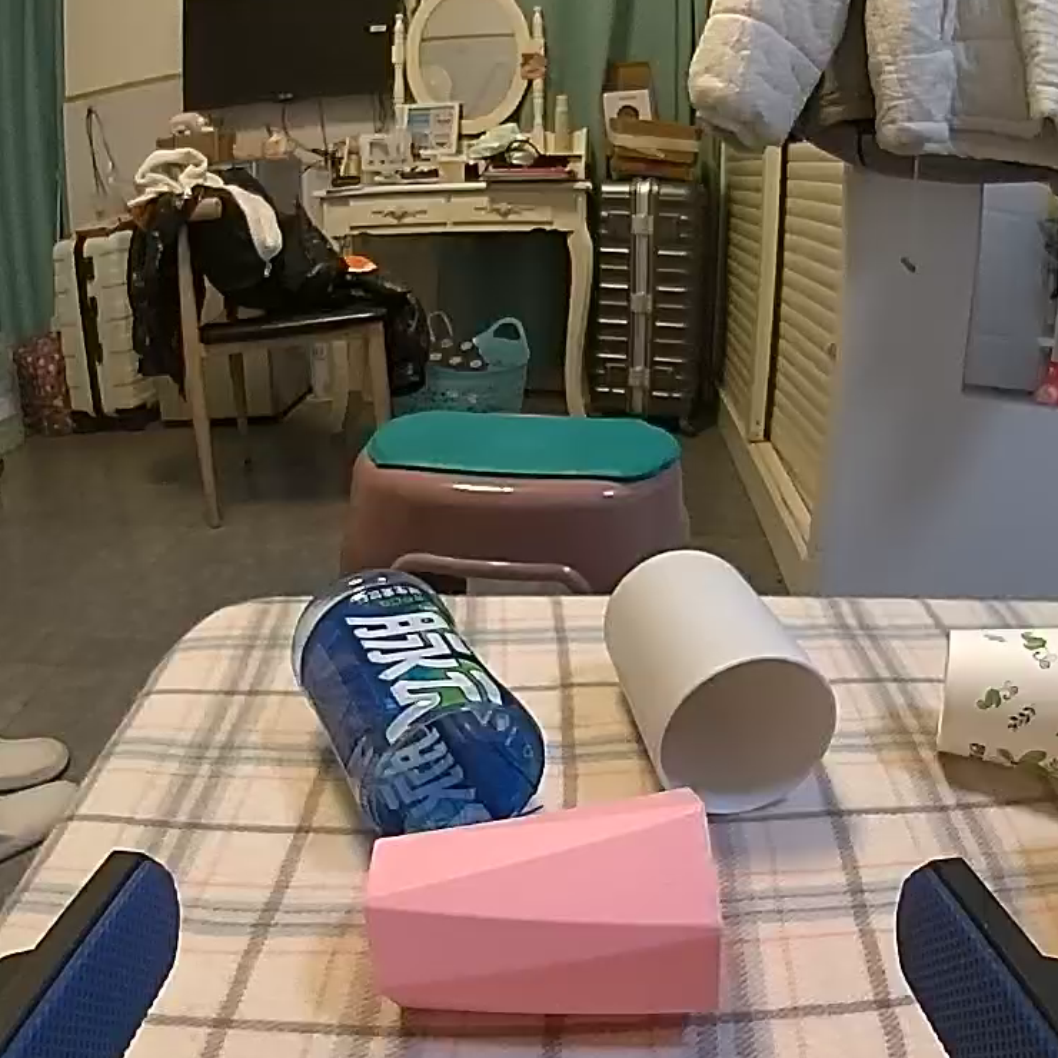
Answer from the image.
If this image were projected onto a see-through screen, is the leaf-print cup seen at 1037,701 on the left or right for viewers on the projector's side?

right

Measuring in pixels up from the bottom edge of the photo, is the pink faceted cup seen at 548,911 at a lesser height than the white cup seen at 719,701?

yes

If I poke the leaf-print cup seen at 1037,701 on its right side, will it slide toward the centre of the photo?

yes

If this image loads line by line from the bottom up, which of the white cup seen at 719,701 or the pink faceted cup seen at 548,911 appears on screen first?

the pink faceted cup

